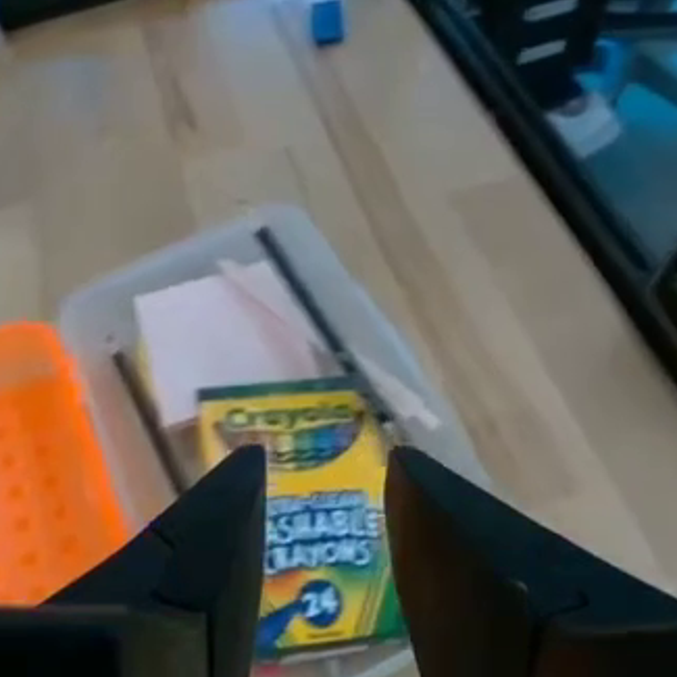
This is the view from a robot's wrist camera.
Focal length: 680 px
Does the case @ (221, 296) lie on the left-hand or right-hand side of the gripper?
left

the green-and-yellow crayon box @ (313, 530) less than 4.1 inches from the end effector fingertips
No.

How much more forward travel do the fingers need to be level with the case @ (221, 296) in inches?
9.0

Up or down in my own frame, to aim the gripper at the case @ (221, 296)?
down

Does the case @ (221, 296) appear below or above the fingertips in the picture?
Above.

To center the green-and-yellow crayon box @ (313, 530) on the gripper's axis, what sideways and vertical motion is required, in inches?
right: 0.3 / down: 3.4

